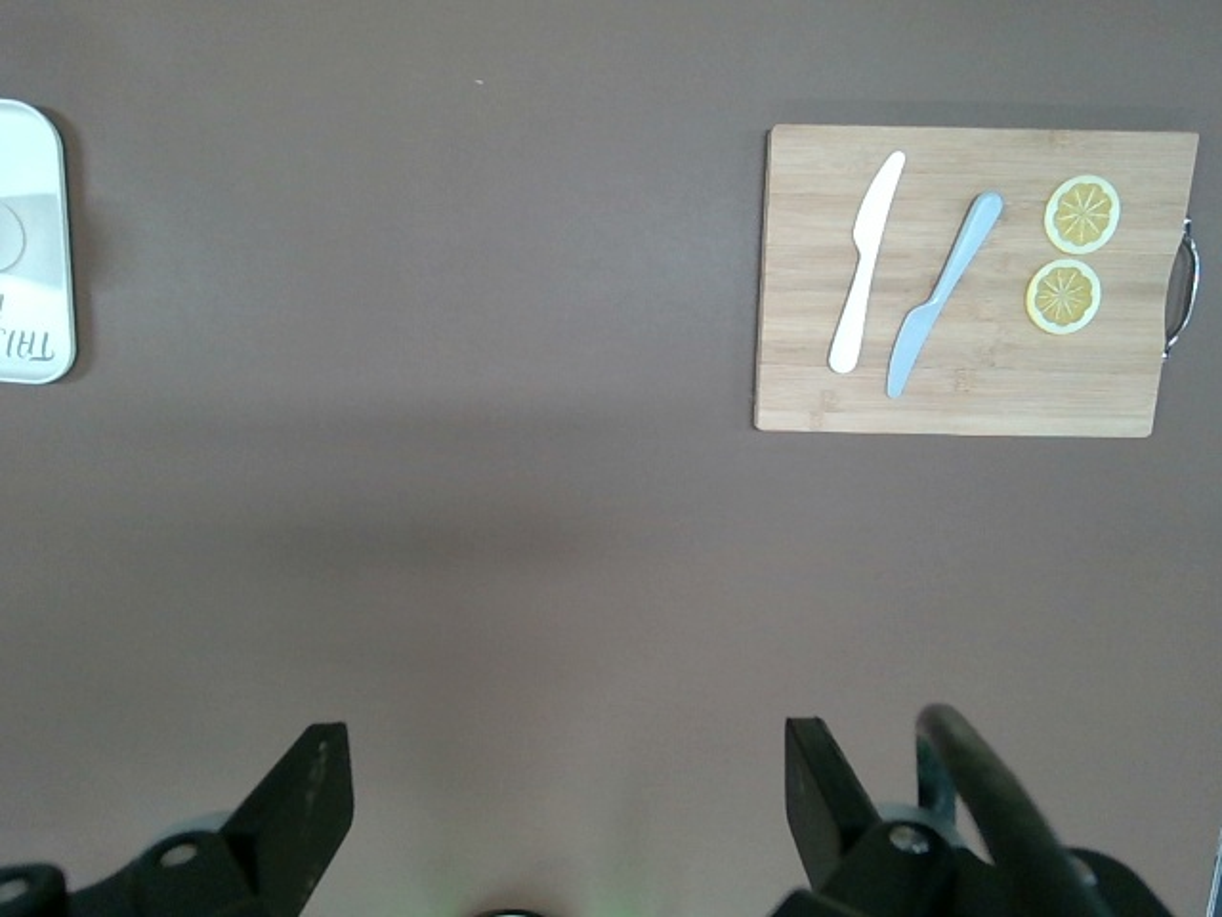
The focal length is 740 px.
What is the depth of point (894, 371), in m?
0.596
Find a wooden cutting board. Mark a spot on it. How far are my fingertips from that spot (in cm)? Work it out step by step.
Where the fingertips would meet: pixel (566, 730), depth ≈ 16.4 cm
Wooden cutting board: pixel (953, 394), depth ≈ 60.2 cm
Ahead = object depth - fingertip depth = 60.2 - 16.4 = 43.8 cm
Right of the fingertips ≈ 28.7 cm
Down from the fingertips ≈ -11.5 cm
Straight-line distance = √(ahead² + right² + down²) = √(43.8² + 28.7² + (-11.5)²) = 53.6 cm
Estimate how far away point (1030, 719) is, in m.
0.661
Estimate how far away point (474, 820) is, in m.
0.686
